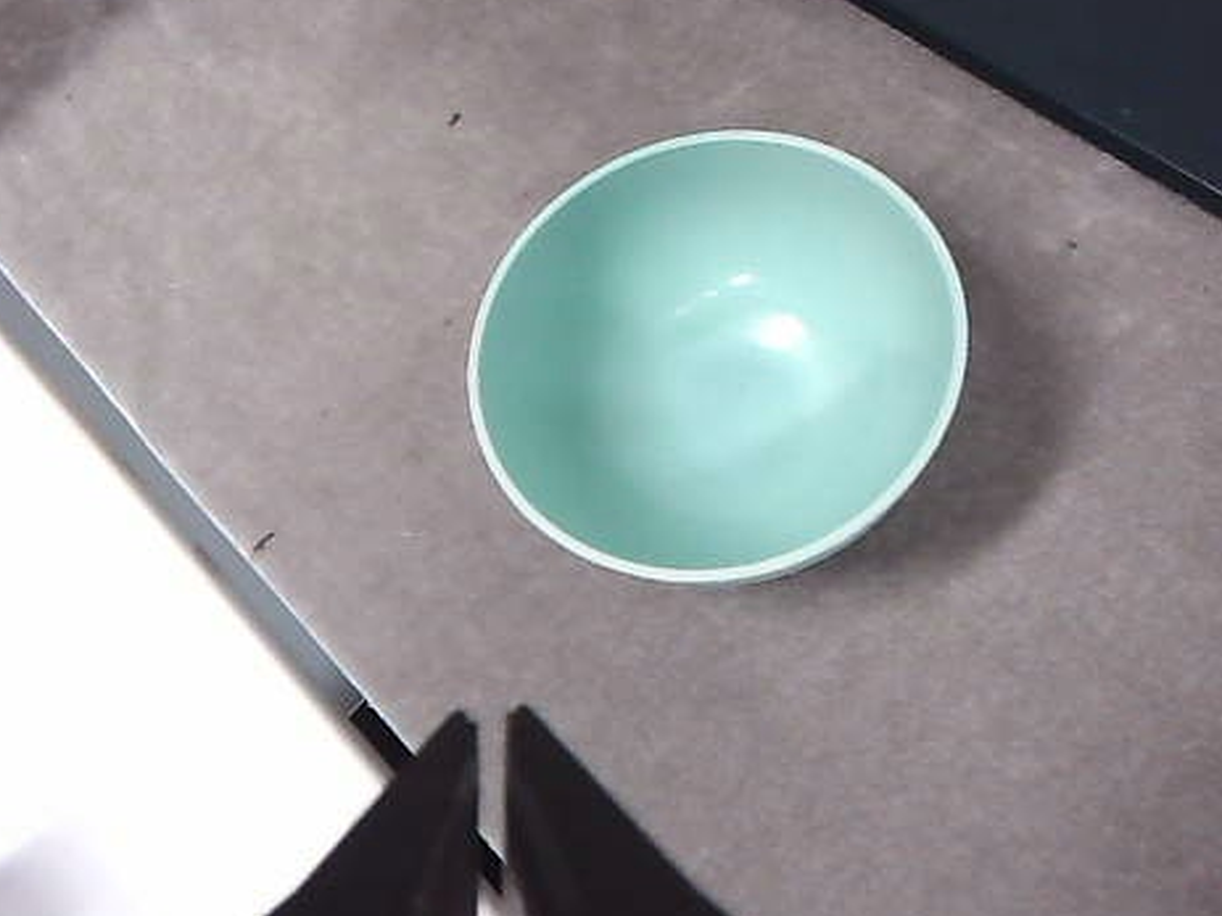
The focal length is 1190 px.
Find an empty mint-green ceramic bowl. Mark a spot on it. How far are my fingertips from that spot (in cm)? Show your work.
Where the fingertips would meet: at (495, 749), depth ≈ 12.3 cm
Empty mint-green ceramic bowl: at (724, 355), depth ≈ 34.4 cm
Forward = object depth - fingertip depth = 34.4 - 12.3 = 22.1 cm
Right of the fingertips ≈ 6.8 cm
Down from the fingertips ≈ -6.1 cm
Distance = √(forward² + right² + down²) = √(22.1² + 6.8² + (-6.1)²) = 23.9 cm
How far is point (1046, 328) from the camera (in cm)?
31.9
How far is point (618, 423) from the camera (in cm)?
34.3
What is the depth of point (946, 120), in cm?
34.9
